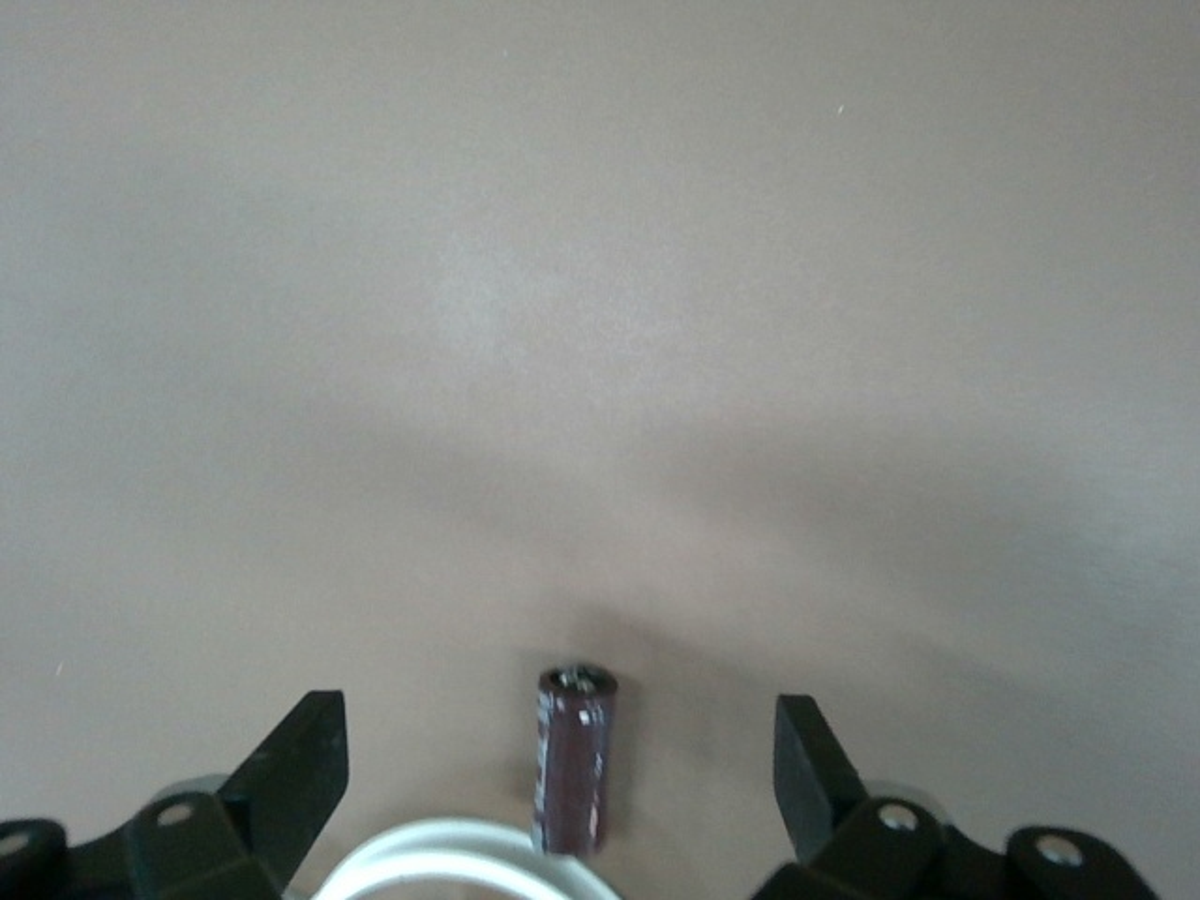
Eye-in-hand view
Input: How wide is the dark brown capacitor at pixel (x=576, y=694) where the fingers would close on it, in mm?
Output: around 25 mm
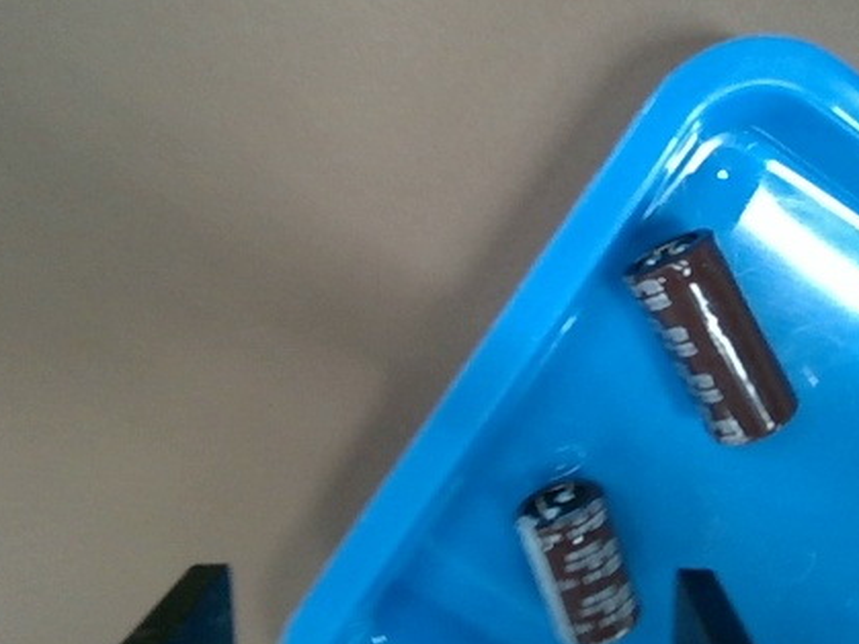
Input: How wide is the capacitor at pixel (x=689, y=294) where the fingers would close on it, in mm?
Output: around 25 mm
